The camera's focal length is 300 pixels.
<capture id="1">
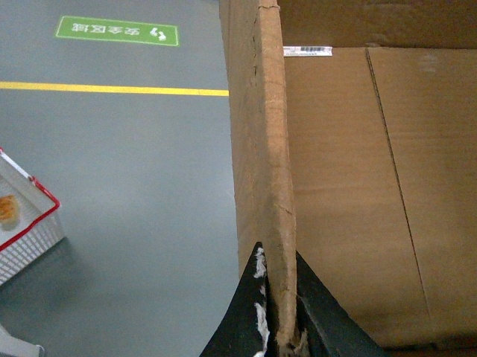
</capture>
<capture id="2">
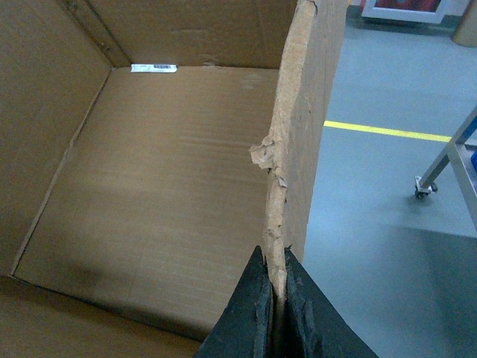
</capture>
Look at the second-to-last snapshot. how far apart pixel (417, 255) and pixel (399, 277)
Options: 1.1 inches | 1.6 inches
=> 1.1 inches
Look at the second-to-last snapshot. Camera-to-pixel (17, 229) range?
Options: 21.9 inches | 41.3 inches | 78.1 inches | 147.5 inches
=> 41.3 inches
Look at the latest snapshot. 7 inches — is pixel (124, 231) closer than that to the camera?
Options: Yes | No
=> No
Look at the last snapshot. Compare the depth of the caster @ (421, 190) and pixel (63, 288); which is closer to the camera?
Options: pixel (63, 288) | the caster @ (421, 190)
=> pixel (63, 288)
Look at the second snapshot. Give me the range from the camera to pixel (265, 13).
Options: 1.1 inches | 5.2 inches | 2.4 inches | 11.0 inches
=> 11.0 inches
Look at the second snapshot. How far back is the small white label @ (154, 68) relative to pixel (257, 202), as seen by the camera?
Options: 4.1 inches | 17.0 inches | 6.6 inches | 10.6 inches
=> 4.1 inches
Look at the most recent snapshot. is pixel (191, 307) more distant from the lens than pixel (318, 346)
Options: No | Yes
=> Yes
